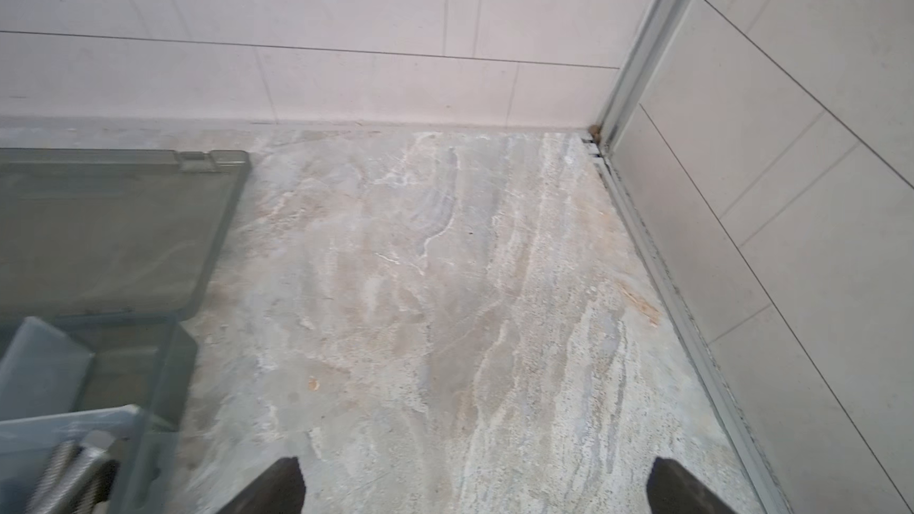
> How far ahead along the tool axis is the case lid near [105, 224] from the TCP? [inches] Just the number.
10.1
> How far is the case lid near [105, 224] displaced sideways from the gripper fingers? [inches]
13.3 left
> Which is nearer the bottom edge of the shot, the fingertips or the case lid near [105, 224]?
the fingertips
